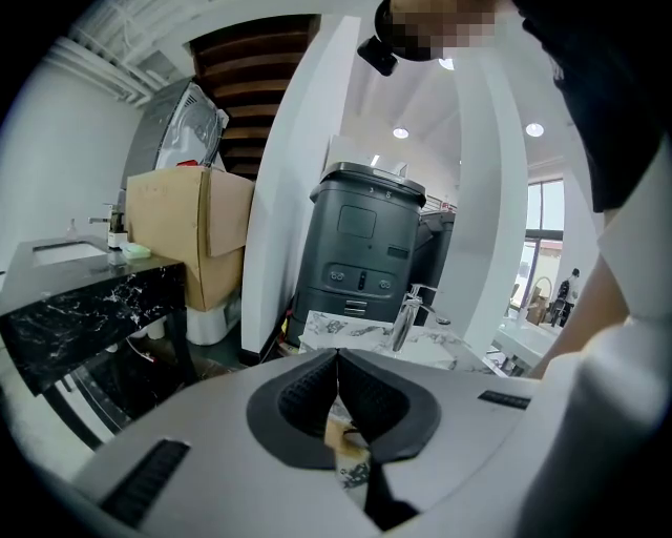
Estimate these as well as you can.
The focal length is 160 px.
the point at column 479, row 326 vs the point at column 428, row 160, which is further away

The point at column 428, row 160.

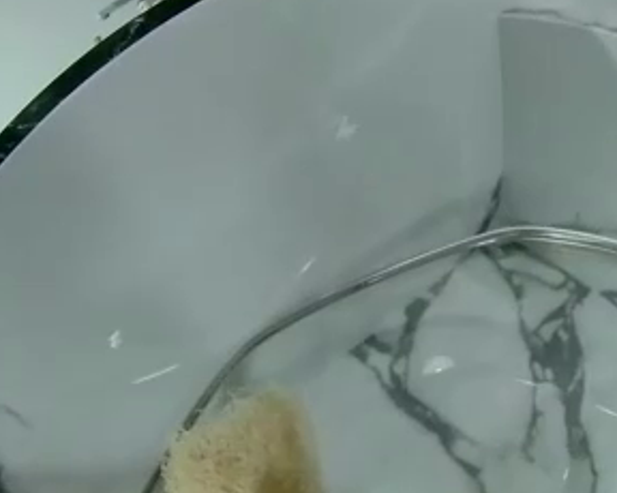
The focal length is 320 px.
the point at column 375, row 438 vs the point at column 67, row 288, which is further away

The point at column 375, row 438.

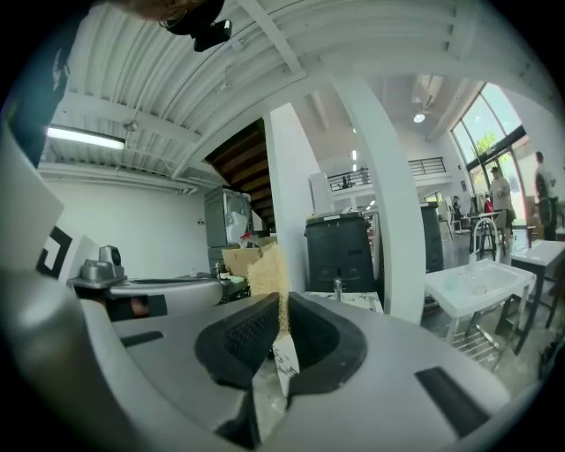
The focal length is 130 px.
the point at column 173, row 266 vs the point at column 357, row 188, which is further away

The point at column 357, row 188.

